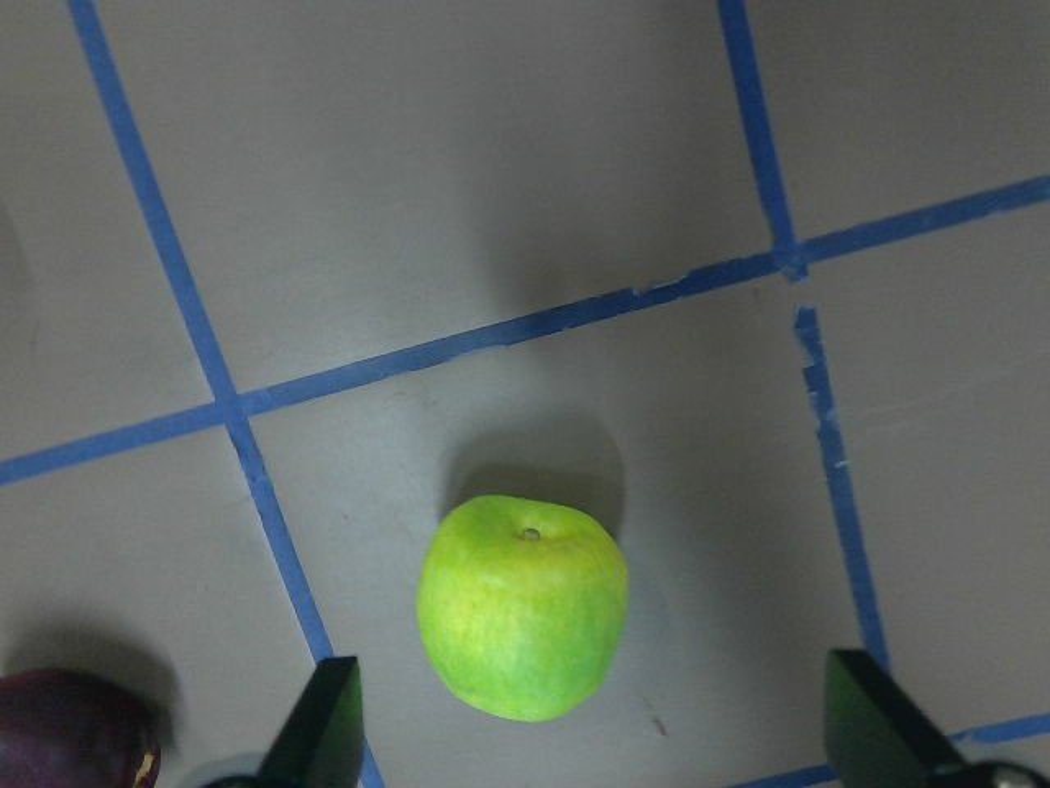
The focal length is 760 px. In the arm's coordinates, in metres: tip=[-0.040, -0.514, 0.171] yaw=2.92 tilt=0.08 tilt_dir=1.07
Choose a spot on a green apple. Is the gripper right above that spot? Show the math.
Green apple: pixel (522, 583)
Spot straight below the gripper: (569, 459)
Error right in the image ~ -0.018 m
Error up in the image ~ -0.025 m
Image right, in the arm's axes = (cos(yaw), sin(yaw)) = (cos(2.92), sin(2.92)) = (-0.976, 0.220)
Image up, in the arm's axes = (-sin(yaw), cos(yaw)) = (-0.220, -0.976)
Move = error right * image right + error up * image up = -0.018 * (-0.976, 0.220) + (-0.025) * (-0.220, -0.976) = (0.023, 0.020) m
New position = tip + move = (-0.040, -0.514) + (0.023, 0.020) = (-0.017, -0.494) m
Length of the move = sqrt(0.023**2 + 0.020**2) = 0.030 m
Lined up (within 0.02 m)? 0.030 >= 0.02, so no
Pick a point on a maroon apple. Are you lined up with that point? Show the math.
Maroon apple: pixel (74, 731)
Spot straight below the gripper: (569, 459)
Error right in the image ~ -0.204 m
Error up in the image ~ -0.102 m
Image right, in the arm's axes = (cos(yaw), sin(yaw)) = (cos(2.92), sin(2.92)) = (-0.976, 0.220)
Image up, in the arm's axes = (-sin(yaw), cos(yaw)) = (-0.220, -0.976)
Move = error right * image right + error up * image up = -0.204 * (-0.976, 0.220) + (-0.102) * (-0.220, -0.976) = (0.222, 0.055) m
New position = tip + move = (-0.040, -0.514) + (0.222, 0.055) = (0.182, -0.459) m
Length of the move = sqrt(0.222**2 + 0.055**2) = 0.229 m
Lined up (within 0.02 m)? 0.229 >= 0.02, so no
